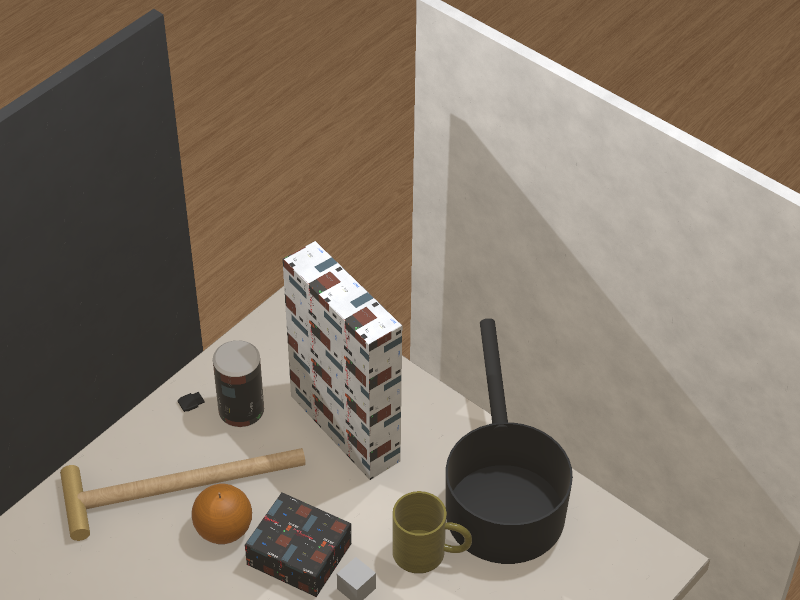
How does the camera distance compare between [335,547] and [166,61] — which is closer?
[335,547]

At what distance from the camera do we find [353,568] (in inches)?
90.09

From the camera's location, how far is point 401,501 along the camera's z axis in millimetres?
2304

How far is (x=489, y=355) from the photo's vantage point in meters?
2.44

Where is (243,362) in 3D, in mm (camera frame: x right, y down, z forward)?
(-217, 87, 2413)

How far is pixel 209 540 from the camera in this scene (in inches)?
91.60

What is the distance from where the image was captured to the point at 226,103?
14.072 feet

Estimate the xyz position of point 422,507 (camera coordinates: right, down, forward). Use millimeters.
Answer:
(30, 278, 2331)

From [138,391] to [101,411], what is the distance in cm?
8.5

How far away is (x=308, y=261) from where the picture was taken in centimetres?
230.8

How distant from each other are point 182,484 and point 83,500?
0.445 feet

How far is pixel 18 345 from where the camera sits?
2629mm

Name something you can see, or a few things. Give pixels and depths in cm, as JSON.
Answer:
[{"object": "hammer", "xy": [161, 485], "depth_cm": 239.3}]

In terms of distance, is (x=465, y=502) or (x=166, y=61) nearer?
(x=465, y=502)

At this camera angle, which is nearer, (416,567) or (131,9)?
(416,567)

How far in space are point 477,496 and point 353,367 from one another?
0.28m

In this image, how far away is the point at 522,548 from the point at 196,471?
46.4cm

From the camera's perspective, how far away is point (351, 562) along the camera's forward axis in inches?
90.34
